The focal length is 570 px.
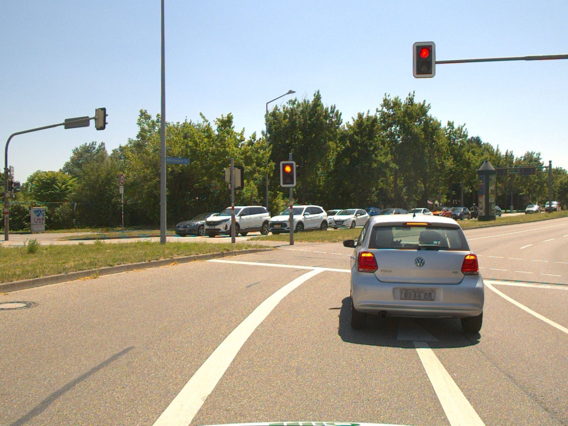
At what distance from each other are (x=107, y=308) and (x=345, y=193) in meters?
58.5

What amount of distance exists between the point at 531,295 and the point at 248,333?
6086 mm

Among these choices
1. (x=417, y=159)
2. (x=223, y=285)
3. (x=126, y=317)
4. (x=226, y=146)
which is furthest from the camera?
(x=417, y=159)

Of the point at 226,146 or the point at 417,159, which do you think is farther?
the point at 417,159

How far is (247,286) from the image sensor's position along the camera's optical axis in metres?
11.4

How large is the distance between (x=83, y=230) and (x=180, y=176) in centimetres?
993

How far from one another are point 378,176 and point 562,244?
1479 inches

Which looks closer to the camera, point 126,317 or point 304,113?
point 126,317

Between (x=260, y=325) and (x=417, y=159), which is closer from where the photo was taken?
(x=260, y=325)

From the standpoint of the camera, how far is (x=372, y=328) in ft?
24.2

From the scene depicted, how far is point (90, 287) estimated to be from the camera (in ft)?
36.3

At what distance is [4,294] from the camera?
32.9 ft

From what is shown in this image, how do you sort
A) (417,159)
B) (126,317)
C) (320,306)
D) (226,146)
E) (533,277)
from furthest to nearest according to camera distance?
(417,159), (226,146), (533,277), (320,306), (126,317)

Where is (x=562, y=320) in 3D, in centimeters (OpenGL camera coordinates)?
(399, -146, -823)

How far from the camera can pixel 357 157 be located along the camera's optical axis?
189 feet

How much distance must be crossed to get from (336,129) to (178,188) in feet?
46.7

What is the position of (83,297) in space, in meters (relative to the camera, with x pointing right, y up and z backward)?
(-3.43, -1.38, -9.85)

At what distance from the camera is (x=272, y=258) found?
695 inches

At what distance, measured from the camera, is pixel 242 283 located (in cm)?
1191

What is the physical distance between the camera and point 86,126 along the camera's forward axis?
27.2 metres

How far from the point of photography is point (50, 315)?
820 centimetres

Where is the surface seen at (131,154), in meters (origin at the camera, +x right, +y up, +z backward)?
(-10.99, 4.02, -41.16)

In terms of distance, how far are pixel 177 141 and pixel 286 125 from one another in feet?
37.8
